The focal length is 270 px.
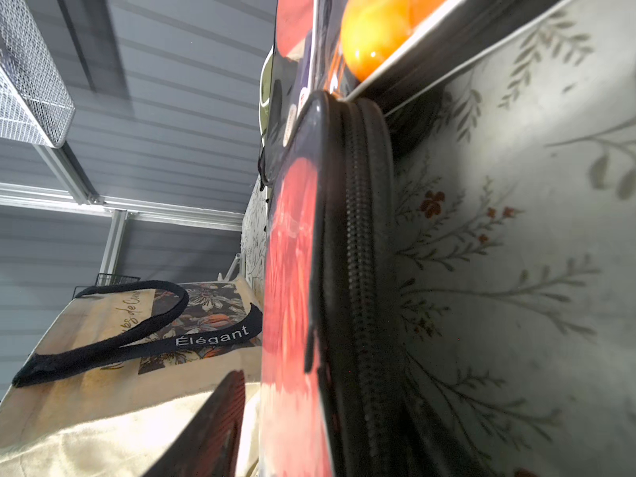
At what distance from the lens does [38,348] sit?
0.902 ft

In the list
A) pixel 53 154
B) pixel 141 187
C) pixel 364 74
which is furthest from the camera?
pixel 141 187

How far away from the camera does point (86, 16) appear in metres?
0.393

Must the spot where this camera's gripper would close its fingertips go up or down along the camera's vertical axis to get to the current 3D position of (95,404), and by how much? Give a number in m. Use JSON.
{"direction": "down", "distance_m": 0.090}

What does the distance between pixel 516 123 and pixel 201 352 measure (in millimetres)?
341

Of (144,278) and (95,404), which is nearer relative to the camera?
(95,404)

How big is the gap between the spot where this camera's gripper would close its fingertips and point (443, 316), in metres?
0.063

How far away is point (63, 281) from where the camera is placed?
29.52 inches

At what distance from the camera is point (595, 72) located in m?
0.078

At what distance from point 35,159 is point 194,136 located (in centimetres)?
40.4

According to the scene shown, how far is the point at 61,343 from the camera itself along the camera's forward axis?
0.286 meters

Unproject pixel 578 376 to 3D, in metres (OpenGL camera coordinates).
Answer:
(0.075, -0.037, -0.077)

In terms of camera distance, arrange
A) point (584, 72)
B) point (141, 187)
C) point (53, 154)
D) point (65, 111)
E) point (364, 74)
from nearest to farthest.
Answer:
point (584, 72) < point (364, 74) < point (65, 111) < point (53, 154) < point (141, 187)

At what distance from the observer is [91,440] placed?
24.4cm

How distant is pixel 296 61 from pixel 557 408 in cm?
25.6

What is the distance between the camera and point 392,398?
0.069m

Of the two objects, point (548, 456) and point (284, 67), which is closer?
point (548, 456)

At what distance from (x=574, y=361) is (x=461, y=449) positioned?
0.046 metres

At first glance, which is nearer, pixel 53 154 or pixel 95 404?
pixel 95 404

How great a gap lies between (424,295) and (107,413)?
28.8 centimetres

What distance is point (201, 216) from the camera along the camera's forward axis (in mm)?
926

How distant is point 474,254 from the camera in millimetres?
107

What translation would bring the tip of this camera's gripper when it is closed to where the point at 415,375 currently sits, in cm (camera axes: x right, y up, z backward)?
(4.7, -1.4, -3.8)

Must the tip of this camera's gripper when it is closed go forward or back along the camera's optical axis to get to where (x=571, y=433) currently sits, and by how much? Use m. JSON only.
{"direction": "back", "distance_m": 0.018}

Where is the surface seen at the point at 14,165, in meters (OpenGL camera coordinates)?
(-0.756, 0.169, -0.666)

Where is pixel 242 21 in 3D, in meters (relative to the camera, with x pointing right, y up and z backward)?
(-0.115, 0.310, -0.406)

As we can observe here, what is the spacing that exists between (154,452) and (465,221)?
365 mm
